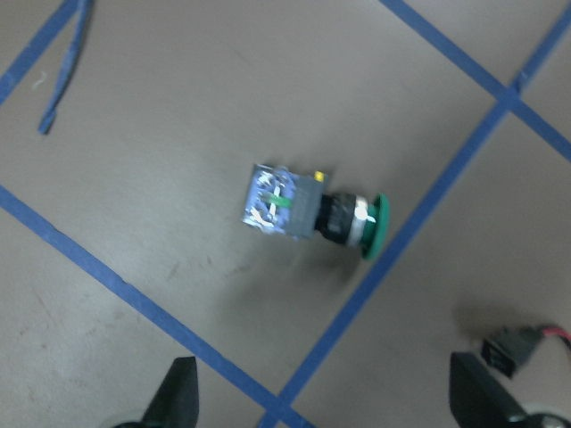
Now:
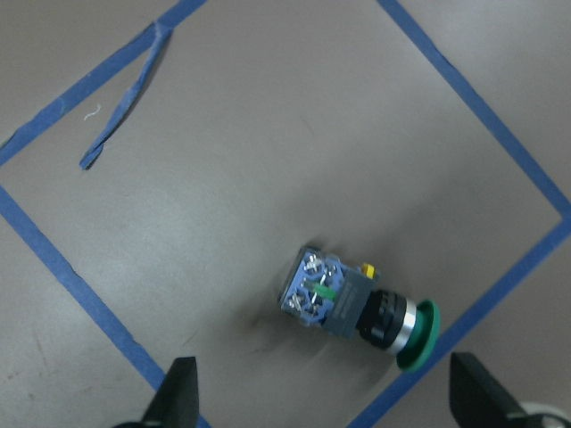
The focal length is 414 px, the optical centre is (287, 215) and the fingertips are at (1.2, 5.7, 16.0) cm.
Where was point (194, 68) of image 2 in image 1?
[123, 21]
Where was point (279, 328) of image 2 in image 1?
[254, 246]
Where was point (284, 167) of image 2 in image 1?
[225, 99]
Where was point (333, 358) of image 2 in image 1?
[307, 263]
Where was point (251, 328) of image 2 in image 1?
[227, 251]
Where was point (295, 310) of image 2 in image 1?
[257, 222]
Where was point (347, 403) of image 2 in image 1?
[327, 303]
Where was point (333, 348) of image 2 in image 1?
[305, 256]
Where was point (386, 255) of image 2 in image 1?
[335, 163]
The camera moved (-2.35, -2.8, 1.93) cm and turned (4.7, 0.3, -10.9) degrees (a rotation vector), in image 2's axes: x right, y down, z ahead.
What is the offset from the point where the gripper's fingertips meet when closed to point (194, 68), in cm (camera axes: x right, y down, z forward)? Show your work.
In image 1: (123, 21)
Lens distortion: small
Corrected for the turn = (123, 21) rotated by (-4.7, -0.3, 10.9) degrees = (162, 34)
Parallax in y = 34 − 68 = -34 px
Pixels from centre = 34 − 215 = -181 px
Depth = (focal length × move down − pixels from centre × move ahead) ÷ parallax = (414 × (-2.8) − (-181) × 1.93) ÷ (-34) = (-1159.2 − (-349.33)) ÷ (-34) = -809.87 ÷ (-34) = 23.8 cm
Right of the camera = (x − centre x) × depth ÷ focal length = (194 − 287) × 23.8 ÷ 414 = -5.3 cm
Down from the camera = (y − centre y) × depth ÷ focal length = (68 − 215) × 23.8 ÷ 414 = -8.5 cm
Offset = (right, down, depth) − fingertips = (-5.3, -8.5, 23.8) − (1.2, 5.7, 16.0) = (-6.5, -14.2, 7.8) cm
Would closing now pinch that exact spot? no
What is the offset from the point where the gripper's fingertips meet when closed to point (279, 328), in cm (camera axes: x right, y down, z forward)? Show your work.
In image 1: (254, 246)
Lens distortion: small
Corrected for the turn = (254, 246) rotated by (-4.7, -0.3, 10.9) degrees = (243, 273)
Parallax in y = 273 − 328 = -55 px
Pixels from centre = 273 − 215 = 58 px
Depth = (focal length × move down − pixels from centre × move ahead) ÷ parallax = (414 × (-2.8) − 58 × 1.93) ÷ (-55) = (-1159.2 − 111.94) ÷ (-55) = -1271.14 ÷ (-55) = 23.1 cm
Right of the camera = (x − centre x) × depth ÷ focal length = (279 − 287) × 23.1 ÷ 414 = -0.4 cm
Down from the camera = (y − centre y) × depth ÷ focal length = (328 − 215) × 23.1 ÷ 414 = 6.3 cm
Offset = (right, down, depth) − fingertips = (-0.4, 6.3, 23.1) − (1.2, 5.7, 16.0) = (-1.6, 0.6, 7.1) cm
Would closing now pinch that exact spot? no
